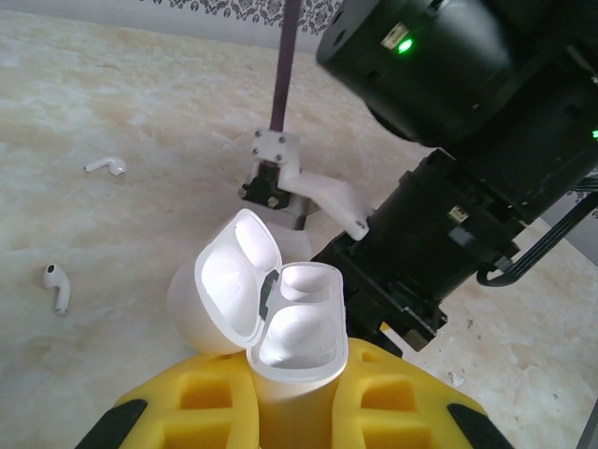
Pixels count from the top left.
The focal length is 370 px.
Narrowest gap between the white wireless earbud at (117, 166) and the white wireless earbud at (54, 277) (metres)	0.108
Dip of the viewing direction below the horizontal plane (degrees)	40
